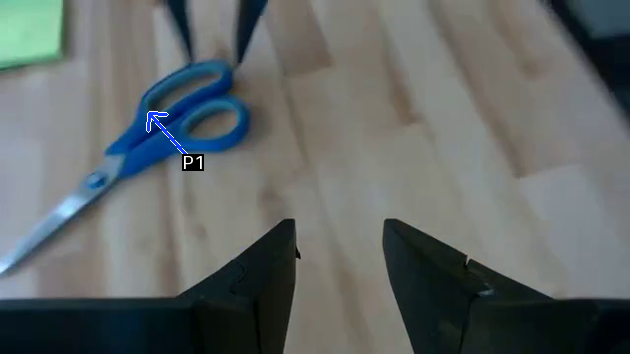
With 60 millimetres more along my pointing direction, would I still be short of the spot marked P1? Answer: Yep.
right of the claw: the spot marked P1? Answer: Nope.
